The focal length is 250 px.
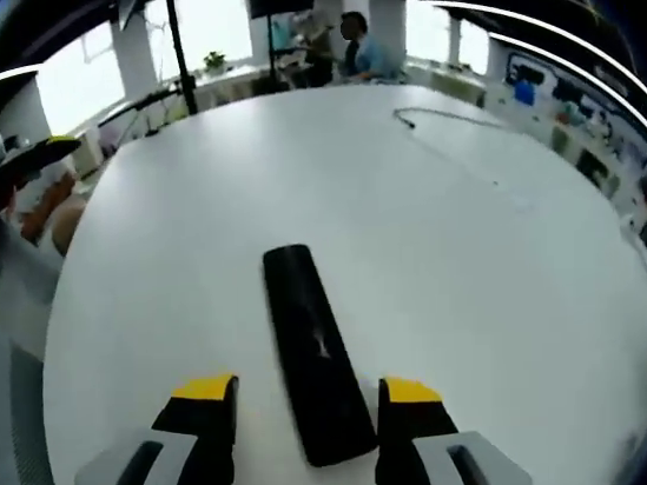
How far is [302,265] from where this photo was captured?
7.00 inches

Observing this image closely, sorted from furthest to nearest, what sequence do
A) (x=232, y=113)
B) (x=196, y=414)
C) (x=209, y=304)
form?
(x=232, y=113) > (x=209, y=304) > (x=196, y=414)

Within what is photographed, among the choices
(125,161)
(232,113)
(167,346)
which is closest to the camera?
(167,346)

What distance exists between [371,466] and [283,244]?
181mm

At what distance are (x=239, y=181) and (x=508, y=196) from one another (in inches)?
14.27

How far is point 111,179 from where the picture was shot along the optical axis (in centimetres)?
35.6

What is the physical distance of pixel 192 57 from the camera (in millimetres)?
2683

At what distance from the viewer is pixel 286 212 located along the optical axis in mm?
243

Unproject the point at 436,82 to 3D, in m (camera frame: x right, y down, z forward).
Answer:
(1.438, -2.000, 2.418)

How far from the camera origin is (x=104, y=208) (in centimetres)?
28.0

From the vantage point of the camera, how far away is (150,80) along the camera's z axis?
8.589 feet

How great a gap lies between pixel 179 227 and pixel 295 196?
0.424 feet

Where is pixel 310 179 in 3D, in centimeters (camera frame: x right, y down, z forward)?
(-1.5, -7.4, 28.7)

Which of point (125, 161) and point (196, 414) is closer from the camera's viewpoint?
point (196, 414)

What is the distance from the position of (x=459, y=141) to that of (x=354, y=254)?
1.220 ft

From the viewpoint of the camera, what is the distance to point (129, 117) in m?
2.965

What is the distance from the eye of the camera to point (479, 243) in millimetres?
212

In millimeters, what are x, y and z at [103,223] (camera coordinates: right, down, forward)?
(-312, -35, 253)

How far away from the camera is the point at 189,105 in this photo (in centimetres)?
74.0

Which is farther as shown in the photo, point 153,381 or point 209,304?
point 209,304

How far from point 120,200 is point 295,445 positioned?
0.396m

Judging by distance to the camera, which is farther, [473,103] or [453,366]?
[473,103]

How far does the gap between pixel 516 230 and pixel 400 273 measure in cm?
17.5
